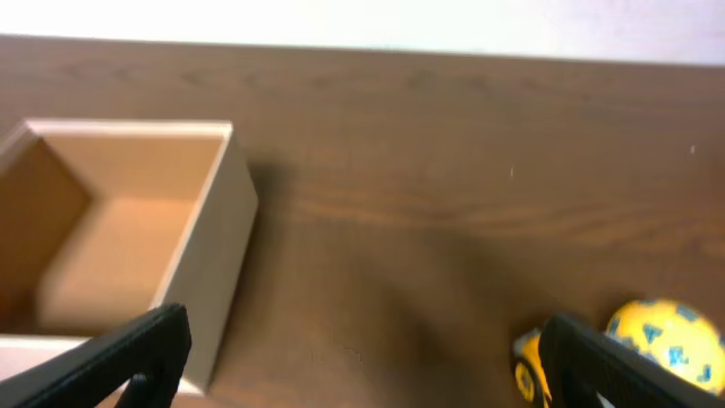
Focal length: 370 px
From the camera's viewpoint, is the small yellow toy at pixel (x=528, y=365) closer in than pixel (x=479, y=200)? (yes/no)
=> yes
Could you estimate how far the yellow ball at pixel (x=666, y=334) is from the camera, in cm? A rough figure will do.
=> Maybe 23 cm.
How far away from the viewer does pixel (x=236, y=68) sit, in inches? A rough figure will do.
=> It's 22 in away.
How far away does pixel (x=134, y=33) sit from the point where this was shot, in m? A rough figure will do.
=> 0.62 m or so.
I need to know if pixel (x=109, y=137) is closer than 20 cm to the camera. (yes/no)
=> no
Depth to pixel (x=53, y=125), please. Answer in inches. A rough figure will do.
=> 13 in, roughly.
